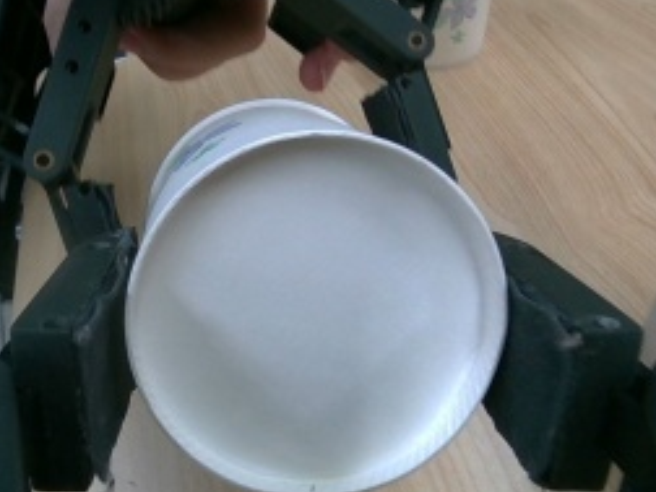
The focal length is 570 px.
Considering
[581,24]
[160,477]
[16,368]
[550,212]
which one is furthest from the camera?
[581,24]

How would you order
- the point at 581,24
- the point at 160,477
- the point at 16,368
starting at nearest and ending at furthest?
the point at 16,368 < the point at 160,477 < the point at 581,24

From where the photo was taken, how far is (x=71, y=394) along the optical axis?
6.5cm

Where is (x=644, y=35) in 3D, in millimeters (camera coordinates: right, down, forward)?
(180, -122, 350)

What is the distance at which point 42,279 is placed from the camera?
0.305m

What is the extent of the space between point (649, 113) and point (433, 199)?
0.282m

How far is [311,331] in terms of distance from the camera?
7.9 centimetres

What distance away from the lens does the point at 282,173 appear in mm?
74

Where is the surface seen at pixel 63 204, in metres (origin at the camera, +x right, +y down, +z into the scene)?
(-0.064, -0.010, 0.131)

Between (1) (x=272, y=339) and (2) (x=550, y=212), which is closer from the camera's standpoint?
(1) (x=272, y=339)

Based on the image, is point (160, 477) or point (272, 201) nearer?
point (272, 201)

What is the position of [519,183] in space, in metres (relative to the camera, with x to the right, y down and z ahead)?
(0.093, -0.031, 0.295)

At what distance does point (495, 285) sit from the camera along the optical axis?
0.081 meters

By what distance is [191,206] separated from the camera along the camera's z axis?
0.073 m

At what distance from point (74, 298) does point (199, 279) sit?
0.017 m

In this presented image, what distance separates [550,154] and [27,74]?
0.252 m

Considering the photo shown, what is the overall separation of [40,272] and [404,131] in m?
0.249

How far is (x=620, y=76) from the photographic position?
331 mm

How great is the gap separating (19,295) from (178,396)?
27.1 centimetres

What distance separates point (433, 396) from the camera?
8.4 cm

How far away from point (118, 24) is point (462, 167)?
0.685 feet

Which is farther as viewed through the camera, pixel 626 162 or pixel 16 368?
pixel 626 162

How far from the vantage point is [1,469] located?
5.0cm
